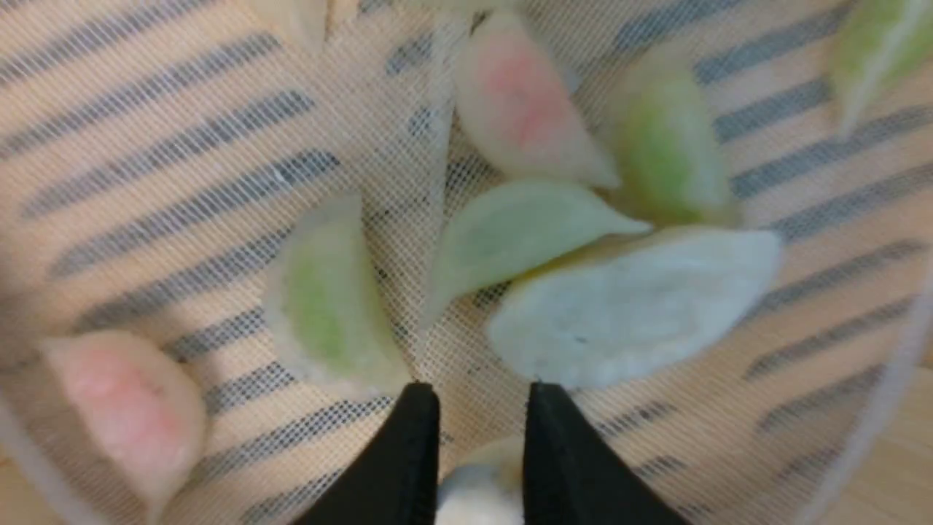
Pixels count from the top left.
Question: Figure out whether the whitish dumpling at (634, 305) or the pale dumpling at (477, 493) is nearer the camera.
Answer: The pale dumpling

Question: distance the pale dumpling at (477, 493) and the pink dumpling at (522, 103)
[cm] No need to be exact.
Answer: 8 centimeters

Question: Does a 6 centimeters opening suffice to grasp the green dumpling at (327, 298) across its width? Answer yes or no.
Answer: Yes

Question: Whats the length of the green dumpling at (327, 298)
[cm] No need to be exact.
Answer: 4 centimeters

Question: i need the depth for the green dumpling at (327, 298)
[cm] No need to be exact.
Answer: 14 centimeters

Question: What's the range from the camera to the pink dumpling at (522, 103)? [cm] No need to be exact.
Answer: 14 centimeters

